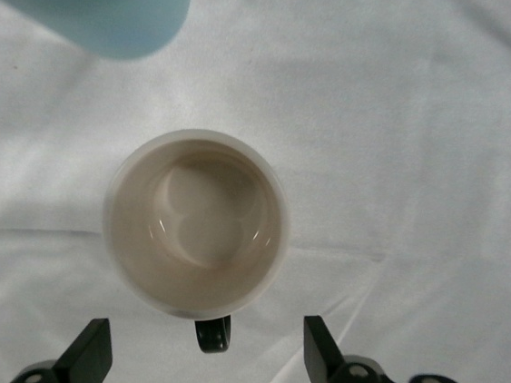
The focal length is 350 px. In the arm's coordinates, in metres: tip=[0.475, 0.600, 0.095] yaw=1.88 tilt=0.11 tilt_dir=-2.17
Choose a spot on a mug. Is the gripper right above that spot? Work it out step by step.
Mug: at (195, 221)
Going straight down, the gripper lands at: (222, 281)
Error right in the picture: about -0.019 m
Error up in the picture: about 0.041 m
Picture right, in the arm's axes = (cos(yaw), sin(yaw)) = (cos(1.88), sin(1.88)) = (-0.304, 0.953)
Picture up, in the arm's axes = (-sin(yaw), cos(yaw)) = (-0.953, -0.304)
Move = error right * picture right + error up * picture up = -0.019 * (-0.304, 0.953) + 0.041 * (-0.953, -0.304) = (-0.033, -0.031) m
New position = tip + move = (0.475, 0.600) + (-0.033, -0.031) = (0.442, 0.569) m
Length of the move = sqrt((-0.033)^2 + (-0.031)^2) = 0.045 m
Lined up (within 0.02 m)? 0.045 >= 0.02, so no
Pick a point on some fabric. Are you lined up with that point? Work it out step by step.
Fabric: at (393, 113)
Going straight down, the gripper lands at: (222, 281)
Error right in the picture: about 0.121 m
Error up in the picture: about 0.115 m
Picture right, in the arm's axes = (cos(yaw), sin(yaw)) = (cos(1.88), sin(1.88)) = (-0.304, 0.953)
Picture up, in the arm's axes = (-sin(yaw), cos(yaw)) = (-0.953, -0.304)
Move = error right * picture right + error up * picture up = 0.121 * (-0.304, 0.953) + 0.115 * (-0.953, -0.304) = (-0.146, 0.080) m
New position = tip + move = (0.475, 0.600) + (-0.146, 0.080) = (0.329, 0.680) m
Length of the move = sqrt((-0.146)^2 + 0.080^2) = 0.166 m
Lined up (within 0.02 m)? 0.166 >= 0.02, so no
